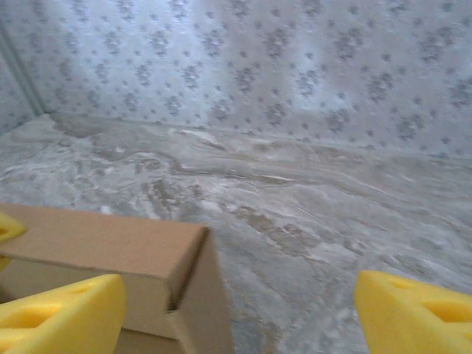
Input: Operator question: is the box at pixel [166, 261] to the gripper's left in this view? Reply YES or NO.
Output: YES
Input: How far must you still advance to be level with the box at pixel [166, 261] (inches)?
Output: About 1.5 in
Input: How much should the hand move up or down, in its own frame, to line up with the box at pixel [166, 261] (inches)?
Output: 0.9 in down
